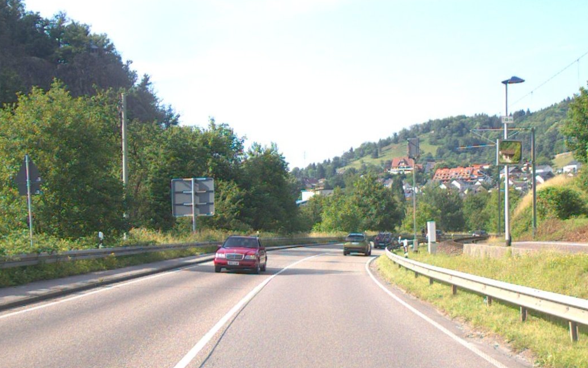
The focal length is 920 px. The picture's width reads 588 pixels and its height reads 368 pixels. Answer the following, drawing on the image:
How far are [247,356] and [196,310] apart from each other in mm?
6505

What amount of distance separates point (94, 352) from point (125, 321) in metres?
4.04

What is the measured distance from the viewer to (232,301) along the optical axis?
20.3 m

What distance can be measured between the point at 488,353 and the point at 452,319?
4.72m

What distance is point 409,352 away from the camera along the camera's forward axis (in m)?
12.1

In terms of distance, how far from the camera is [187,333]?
13800mm

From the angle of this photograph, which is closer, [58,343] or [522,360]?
[522,360]

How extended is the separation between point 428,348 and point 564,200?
206 ft

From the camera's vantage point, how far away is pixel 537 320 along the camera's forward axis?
1394cm

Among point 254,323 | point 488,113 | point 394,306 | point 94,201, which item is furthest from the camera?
point 94,201

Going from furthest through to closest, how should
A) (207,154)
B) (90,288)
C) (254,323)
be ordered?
(207,154)
(90,288)
(254,323)

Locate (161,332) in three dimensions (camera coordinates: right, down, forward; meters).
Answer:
(-1.99, 2.13, 13.79)

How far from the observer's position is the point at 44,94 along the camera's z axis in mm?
39315

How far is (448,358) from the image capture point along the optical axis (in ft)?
37.1

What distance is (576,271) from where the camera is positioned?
16398 mm

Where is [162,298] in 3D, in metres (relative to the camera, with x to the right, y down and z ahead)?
(-2.96, 2.46, 20.64)

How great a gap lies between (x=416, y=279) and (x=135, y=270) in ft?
32.5

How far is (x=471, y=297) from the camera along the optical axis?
18.5 m

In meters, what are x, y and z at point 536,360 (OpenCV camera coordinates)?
(2.97, 2.05, 11.04)

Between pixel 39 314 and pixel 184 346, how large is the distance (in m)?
5.29

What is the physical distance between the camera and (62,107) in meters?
37.8

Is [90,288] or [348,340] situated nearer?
[348,340]

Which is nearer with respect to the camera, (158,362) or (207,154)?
(158,362)
